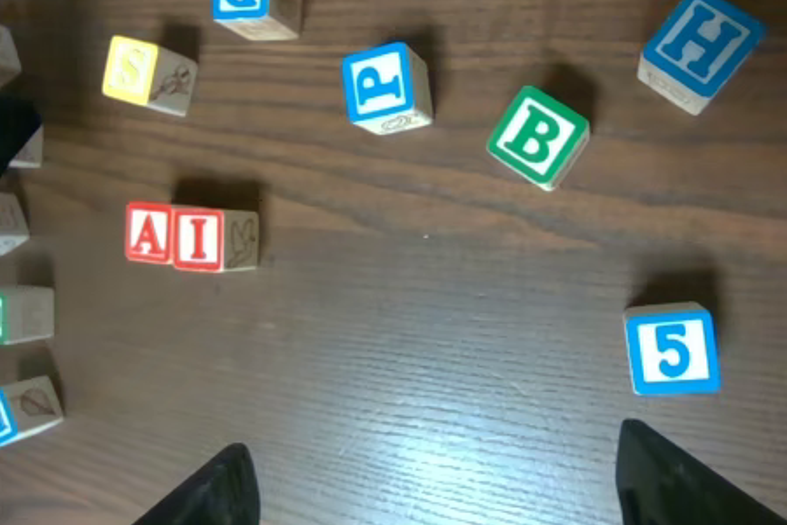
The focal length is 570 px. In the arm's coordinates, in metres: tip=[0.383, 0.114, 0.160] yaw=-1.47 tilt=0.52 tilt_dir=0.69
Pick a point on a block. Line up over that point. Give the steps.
Block: at (151, 237)
Spot straight below the gripper: (533, 349)
Offset right in the image ≈ -0.184 m
Offset up in the image ≈ 0.050 m
Image right, in the arm's axes = (cos(yaw), sin(yaw)) = (cos(-1.47), sin(-1.47)) = (0.101, -0.995)
Image up, in the arm's axes = (-sin(yaw), cos(yaw)) = (0.995, 0.101)
Move = offset right · image right + offset up · image up = -0.184 · (0.101, -0.995) + 0.050 · (0.995, 0.101) = (0.031, 0.188) m
Target = tip + move = (0.383, 0.114) + (0.031, 0.188) = (0.414, 0.302) m
Length of the move = √(0.031² + 0.188²) = 0.191 m
Already lined up (within 0.02 m)? 0.191 ≥ 0.02, so no
